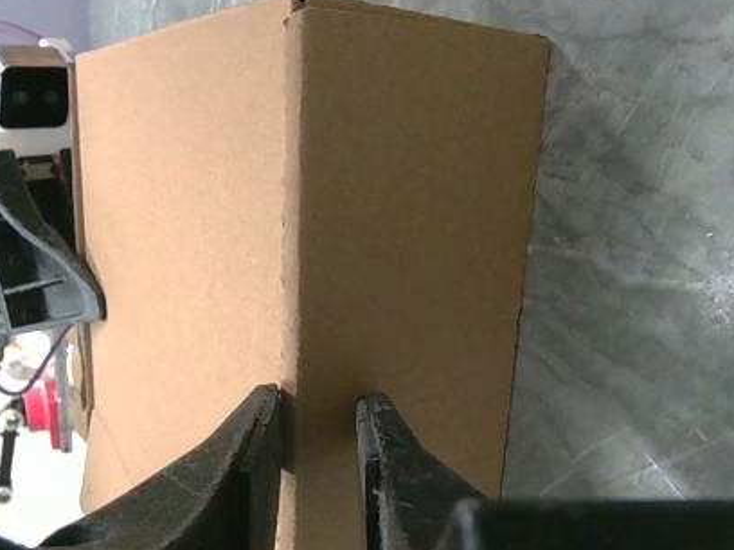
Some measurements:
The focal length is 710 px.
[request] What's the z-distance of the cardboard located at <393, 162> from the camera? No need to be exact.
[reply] Seen from the camera, the cardboard located at <393, 162> lies at a depth of 14 cm.
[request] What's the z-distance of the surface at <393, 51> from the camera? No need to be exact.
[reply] Seen from the camera, the surface at <393, 51> lies at a depth of 13 cm.
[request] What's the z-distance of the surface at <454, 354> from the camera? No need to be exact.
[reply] Seen from the camera, the surface at <454, 354> lies at a depth of 16 cm.
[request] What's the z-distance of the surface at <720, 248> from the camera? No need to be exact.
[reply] Seen from the camera, the surface at <720, 248> lies at a depth of 12 cm.
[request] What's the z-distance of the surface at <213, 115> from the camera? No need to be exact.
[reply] Seen from the camera, the surface at <213, 115> lies at a depth of 17 cm.
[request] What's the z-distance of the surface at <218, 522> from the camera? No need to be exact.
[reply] Seen from the camera, the surface at <218, 522> lies at a depth of 8 cm.
